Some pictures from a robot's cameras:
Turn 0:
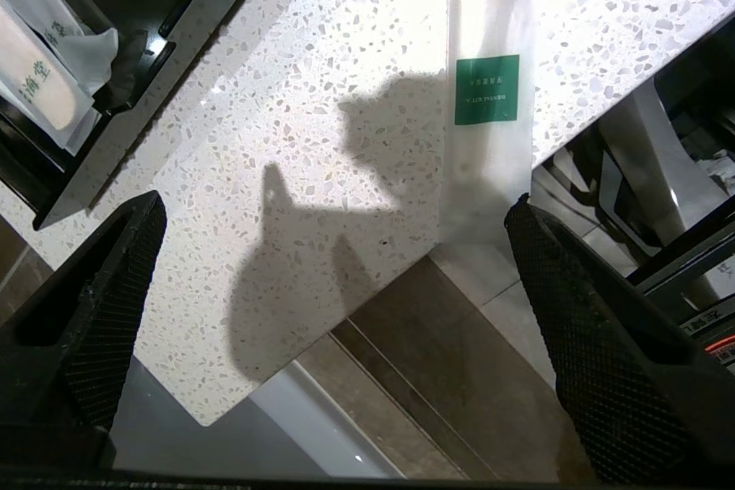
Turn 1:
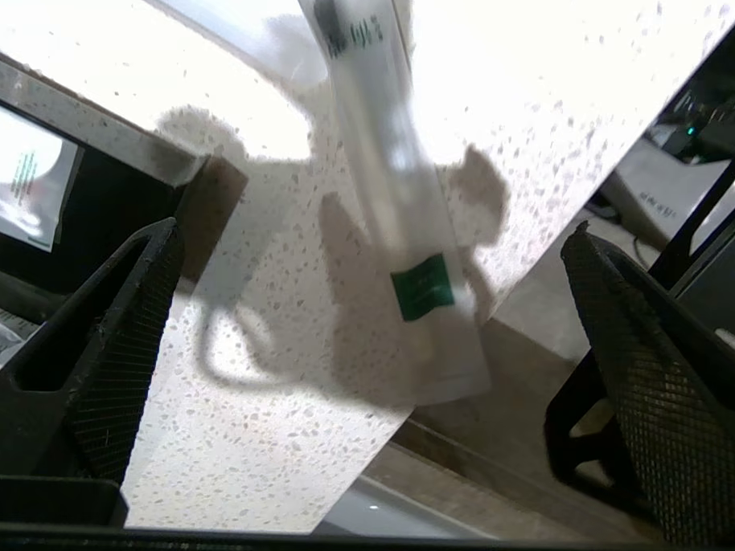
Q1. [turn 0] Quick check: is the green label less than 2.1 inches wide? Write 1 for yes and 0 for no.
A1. 1

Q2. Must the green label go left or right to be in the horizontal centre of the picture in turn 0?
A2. left

